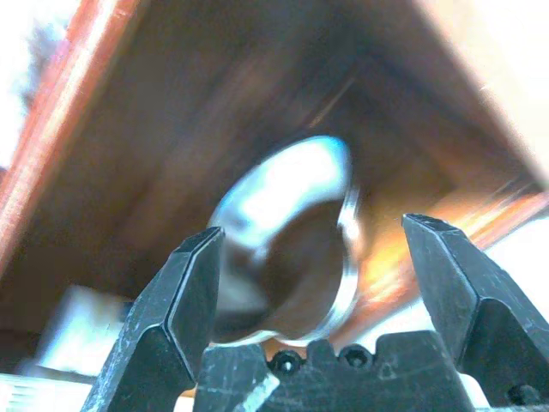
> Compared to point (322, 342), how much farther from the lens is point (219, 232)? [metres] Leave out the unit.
0.047
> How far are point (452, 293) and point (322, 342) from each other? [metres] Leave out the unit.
0.034
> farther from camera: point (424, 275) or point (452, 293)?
point (424, 275)
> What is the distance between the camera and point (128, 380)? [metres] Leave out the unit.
0.061
